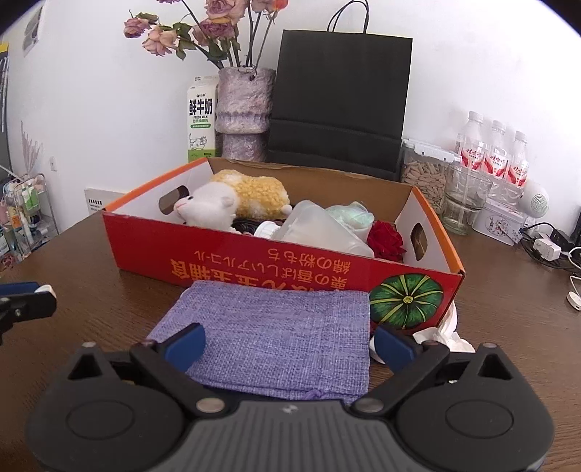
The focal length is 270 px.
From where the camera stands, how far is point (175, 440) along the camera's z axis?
0.136 ft

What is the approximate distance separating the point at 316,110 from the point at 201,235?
1.232 ft

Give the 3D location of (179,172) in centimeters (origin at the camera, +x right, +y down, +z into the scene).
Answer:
(-15.2, -12.2, 33.0)

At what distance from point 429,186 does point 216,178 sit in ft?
1.23

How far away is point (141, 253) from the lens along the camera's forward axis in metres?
0.23

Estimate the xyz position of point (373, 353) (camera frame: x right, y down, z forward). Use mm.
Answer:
(60, 66, 183)

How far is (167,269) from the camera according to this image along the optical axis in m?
0.23

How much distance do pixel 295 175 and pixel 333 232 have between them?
0.649 feet

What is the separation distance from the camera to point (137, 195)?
0.26m

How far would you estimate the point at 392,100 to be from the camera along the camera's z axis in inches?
14.90

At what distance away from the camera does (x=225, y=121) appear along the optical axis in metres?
0.49

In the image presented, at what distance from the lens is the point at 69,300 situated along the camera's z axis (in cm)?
20.6

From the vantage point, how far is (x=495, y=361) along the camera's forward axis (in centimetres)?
6.9

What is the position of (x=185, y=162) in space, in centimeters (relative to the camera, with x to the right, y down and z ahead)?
(-31.0, -29.2, 71.0)

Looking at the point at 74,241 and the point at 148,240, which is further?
the point at 74,241

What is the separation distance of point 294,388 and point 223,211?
0.18 m

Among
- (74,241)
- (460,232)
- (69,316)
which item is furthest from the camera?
(460,232)

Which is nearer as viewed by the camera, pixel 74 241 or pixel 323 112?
pixel 74 241

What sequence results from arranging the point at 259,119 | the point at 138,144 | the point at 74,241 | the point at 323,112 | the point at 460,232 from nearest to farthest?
the point at 74,241 → the point at 460,232 → the point at 323,112 → the point at 259,119 → the point at 138,144

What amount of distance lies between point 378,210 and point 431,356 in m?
0.33

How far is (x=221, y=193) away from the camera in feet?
0.88

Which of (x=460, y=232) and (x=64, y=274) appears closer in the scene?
(x=64, y=274)

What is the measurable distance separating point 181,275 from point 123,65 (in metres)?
0.89
